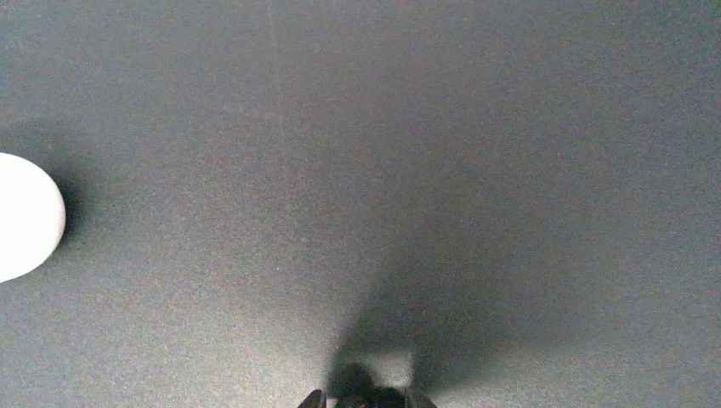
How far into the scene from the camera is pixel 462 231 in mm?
110

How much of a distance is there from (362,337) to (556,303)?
0.191 ft

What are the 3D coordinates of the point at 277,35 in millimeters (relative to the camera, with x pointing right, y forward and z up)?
(-25, 118, 55)

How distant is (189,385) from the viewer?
0.12m

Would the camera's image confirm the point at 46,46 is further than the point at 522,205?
Yes

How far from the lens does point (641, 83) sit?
10.4 centimetres

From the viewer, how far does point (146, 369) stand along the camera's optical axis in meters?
0.12

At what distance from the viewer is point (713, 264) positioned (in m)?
0.10

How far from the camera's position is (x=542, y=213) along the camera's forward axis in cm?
10.7

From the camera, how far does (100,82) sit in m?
0.13

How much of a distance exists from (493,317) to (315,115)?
3.23 inches

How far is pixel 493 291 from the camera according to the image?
109 millimetres

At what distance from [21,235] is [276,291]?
3.14 inches

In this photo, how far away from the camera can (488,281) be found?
0.11 m

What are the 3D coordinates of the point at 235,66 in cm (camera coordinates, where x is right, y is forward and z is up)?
(-3.9, 12.0, 4.5)

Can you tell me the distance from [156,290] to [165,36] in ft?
0.28

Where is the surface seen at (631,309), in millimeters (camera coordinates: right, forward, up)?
(78, 104, -30)

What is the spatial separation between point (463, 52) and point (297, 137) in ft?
0.19
